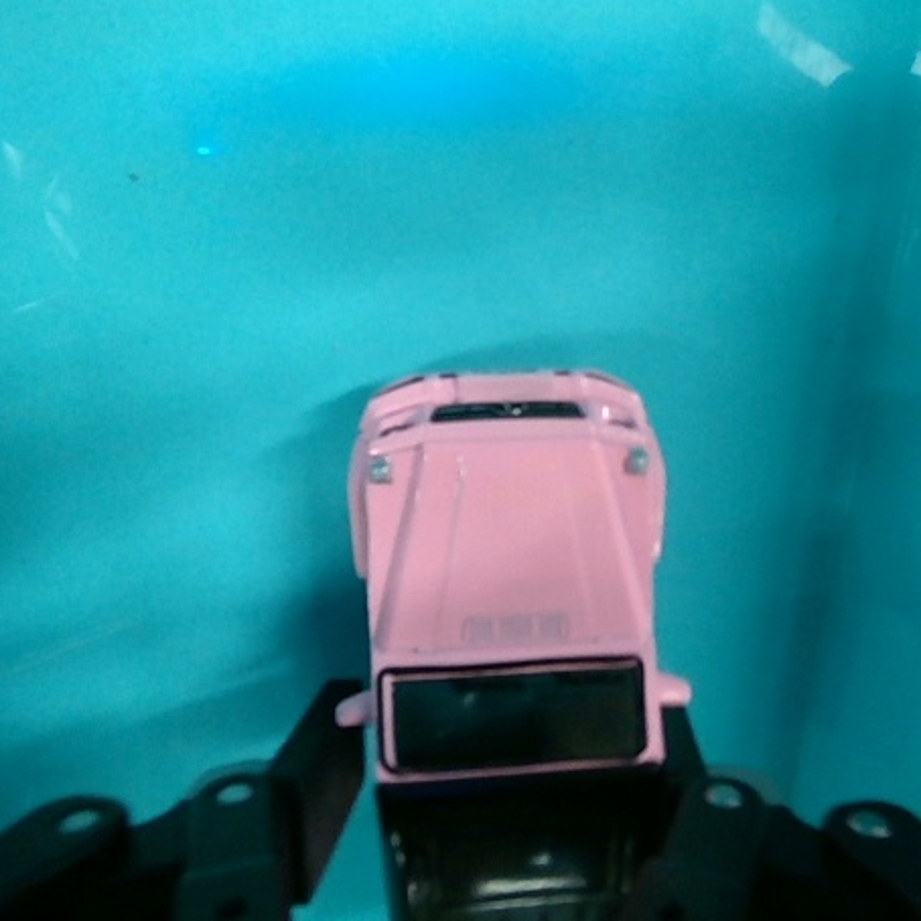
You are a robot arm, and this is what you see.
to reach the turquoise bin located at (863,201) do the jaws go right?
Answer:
yes
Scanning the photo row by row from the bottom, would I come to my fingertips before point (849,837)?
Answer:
no
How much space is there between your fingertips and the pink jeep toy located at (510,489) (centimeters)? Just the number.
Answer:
6.4
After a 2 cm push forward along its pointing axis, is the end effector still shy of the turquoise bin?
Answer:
no
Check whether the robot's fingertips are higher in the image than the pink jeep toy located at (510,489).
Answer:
no
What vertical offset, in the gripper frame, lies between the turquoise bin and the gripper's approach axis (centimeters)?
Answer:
10.8 up
